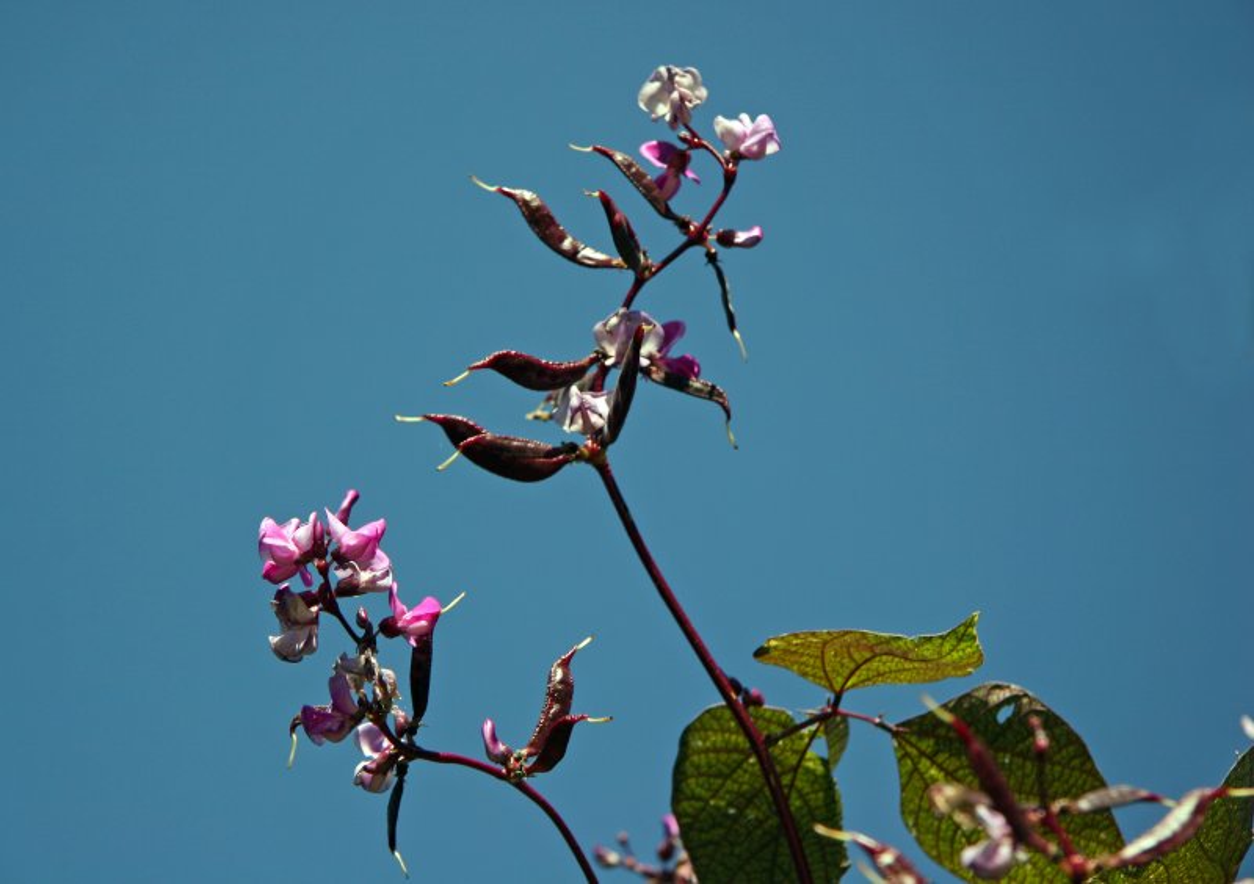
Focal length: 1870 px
Straight-line distance, the green leaf located at x=875, y=657 to the point at x=405, y=626: 6.1 inches.
In camera coordinates, the curved seed pod located at x=552, y=229 has a depth of 23.9 inches.
The point at x=311, y=582 has a depth from the camera of 24.2 inches.
Looking through the camera, the point at x=809, y=749 is about 24.5 inches away.
From the lens, the green leaf located at x=875, y=657 is about 24.5 inches away.
